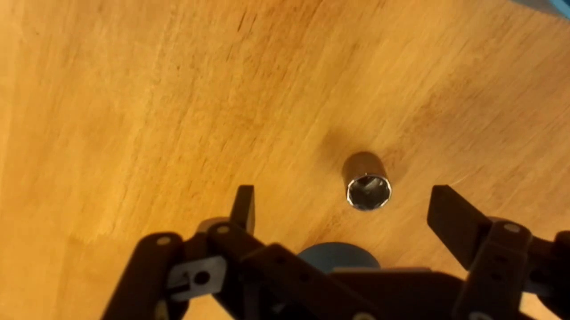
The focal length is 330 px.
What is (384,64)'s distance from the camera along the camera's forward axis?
0.619 ft

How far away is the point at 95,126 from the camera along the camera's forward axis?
0.730 feet

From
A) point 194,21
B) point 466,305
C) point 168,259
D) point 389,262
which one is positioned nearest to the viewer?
point 466,305

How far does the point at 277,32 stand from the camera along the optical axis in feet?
0.608

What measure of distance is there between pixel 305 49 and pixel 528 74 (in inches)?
4.97

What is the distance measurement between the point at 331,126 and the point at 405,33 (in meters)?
0.067

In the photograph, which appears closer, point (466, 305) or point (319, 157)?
point (466, 305)

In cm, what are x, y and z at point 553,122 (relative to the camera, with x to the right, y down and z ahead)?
(15.9, -2.4, 19.5)

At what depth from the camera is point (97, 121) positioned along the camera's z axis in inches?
8.69

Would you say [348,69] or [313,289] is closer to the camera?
[313,289]

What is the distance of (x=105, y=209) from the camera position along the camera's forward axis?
0.840ft

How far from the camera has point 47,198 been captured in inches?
10.06

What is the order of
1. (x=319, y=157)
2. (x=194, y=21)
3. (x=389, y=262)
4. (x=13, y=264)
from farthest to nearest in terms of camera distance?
(x=13, y=264)
(x=389, y=262)
(x=319, y=157)
(x=194, y=21)

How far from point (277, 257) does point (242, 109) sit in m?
0.134

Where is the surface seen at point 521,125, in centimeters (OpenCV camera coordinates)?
(14.2, -2.2, 19.8)

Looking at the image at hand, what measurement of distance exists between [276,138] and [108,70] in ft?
0.370

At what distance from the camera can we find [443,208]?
149 mm

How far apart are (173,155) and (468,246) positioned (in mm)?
185

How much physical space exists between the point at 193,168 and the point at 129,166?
0.047 m

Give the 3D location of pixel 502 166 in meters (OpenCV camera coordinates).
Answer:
(0.139, 0.004, 0.211)

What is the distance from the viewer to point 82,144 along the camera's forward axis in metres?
0.230

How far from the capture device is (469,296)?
0.075m

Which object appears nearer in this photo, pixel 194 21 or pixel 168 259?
pixel 168 259
